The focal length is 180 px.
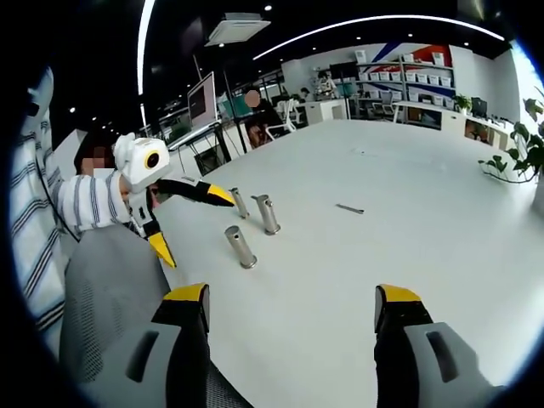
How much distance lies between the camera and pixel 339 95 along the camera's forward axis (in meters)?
3.596

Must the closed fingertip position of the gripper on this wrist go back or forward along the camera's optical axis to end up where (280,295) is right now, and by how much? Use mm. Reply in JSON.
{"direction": "forward", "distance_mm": 72}

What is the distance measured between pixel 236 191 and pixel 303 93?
498.6 cm

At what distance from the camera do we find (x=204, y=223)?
365mm

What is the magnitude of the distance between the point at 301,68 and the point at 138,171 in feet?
20.101

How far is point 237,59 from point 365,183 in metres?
2.312

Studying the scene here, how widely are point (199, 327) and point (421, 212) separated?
1.091 feet

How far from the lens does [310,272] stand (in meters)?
0.216

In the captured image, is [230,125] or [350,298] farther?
[230,125]

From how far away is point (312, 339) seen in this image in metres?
0.144

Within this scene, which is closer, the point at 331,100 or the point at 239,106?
the point at 239,106

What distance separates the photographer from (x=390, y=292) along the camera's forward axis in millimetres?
85

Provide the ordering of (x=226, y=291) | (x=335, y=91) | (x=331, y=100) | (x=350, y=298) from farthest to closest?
1. (x=335, y=91)
2. (x=331, y=100)
3. (x=226, y=291)
4. (x=350, y=298)

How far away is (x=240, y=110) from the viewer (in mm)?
1758

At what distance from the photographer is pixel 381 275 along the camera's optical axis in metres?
0.184

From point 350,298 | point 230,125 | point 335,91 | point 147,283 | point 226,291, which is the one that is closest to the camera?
point 350,298

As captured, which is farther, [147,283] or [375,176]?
[375,176]

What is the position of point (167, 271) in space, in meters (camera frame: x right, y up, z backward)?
(-0.212, -0.115, -0.264)

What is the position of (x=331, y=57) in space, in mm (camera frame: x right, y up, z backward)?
(1404, 4459, -3784)

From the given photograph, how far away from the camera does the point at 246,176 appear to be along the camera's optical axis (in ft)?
1.729

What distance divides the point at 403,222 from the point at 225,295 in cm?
28.4

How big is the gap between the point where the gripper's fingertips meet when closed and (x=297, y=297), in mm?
78

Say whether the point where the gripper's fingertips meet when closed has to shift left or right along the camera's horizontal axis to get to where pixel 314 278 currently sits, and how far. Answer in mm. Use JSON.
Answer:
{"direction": "right", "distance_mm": 33}

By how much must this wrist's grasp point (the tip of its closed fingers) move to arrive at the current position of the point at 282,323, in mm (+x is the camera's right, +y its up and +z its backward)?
(-5, -62, -41)

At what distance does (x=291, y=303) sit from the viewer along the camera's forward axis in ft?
0.606

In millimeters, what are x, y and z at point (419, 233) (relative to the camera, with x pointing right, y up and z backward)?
(204, -37, -213)

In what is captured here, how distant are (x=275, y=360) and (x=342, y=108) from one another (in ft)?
13.573
